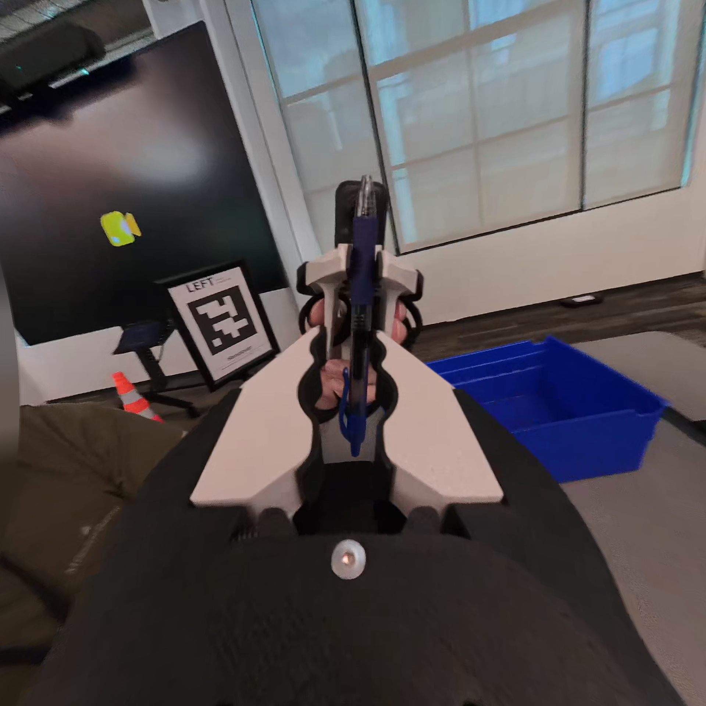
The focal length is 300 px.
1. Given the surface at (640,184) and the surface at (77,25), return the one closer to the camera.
The surface at (77,25).
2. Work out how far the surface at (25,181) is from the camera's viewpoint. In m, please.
Approx. 1.34 meters.
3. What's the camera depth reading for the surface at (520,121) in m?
Approx. 2.30 meters.
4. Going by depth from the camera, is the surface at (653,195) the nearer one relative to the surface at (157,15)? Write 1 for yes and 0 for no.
0
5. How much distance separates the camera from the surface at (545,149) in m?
Approx. 2.35 meters.
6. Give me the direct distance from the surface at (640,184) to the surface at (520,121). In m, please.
Approx. 1.09 meters.
